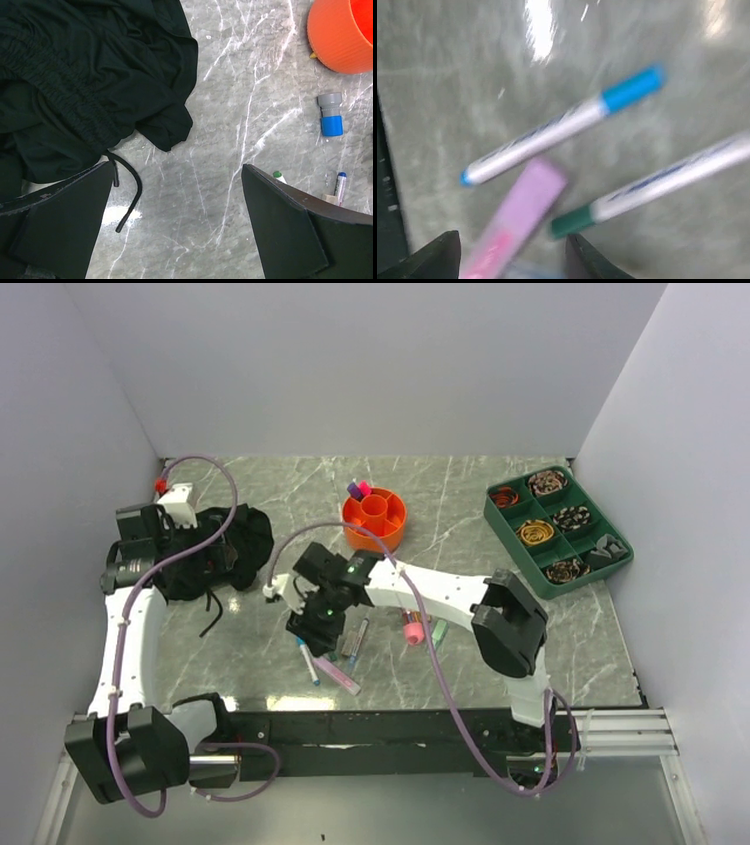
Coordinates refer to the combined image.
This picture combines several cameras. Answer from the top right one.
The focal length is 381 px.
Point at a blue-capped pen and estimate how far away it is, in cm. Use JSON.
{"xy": [565, 123], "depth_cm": 19.8}
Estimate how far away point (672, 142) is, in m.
0.194
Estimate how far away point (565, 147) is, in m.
0.211
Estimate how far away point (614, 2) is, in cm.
18.2
